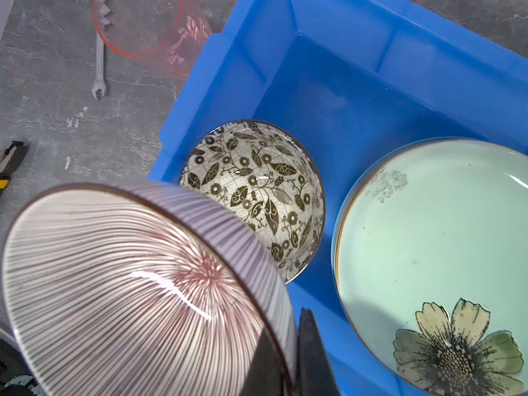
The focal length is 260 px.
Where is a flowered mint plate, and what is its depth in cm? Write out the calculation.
Location: (470, 259)
Endpoints: (406, 380), (527, 156)
Size in pixels = √((527 − 406)² + (380 − 156)²) = 255 px
Real size ≈ 19.6 cm
Distance from the camera = focal length × real size / size in pixels = 260 × 19.6 / 255 = 20.0 cm
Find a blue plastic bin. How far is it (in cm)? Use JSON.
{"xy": [330, 59], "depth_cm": 26.7}
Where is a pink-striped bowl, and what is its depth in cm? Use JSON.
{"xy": [144, 288], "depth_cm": 12.2}
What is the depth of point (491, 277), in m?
0.22
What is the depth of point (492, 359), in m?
0.21
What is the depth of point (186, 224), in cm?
6.5
